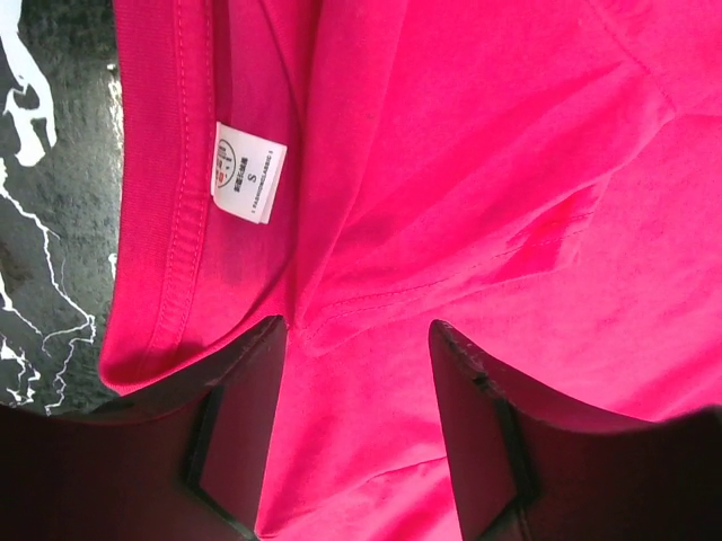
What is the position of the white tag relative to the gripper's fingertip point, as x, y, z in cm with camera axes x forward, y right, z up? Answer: -1.4, -3.3, 5.5
